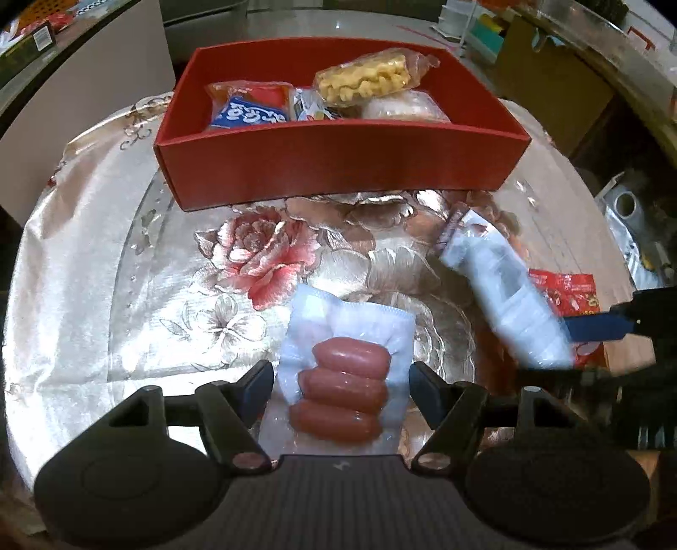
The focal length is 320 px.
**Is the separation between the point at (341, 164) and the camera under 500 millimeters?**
Yes.

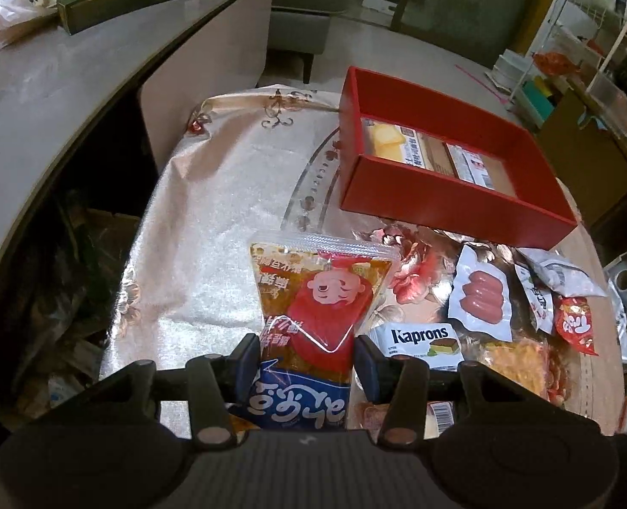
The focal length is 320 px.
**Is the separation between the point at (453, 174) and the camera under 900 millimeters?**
Yes.

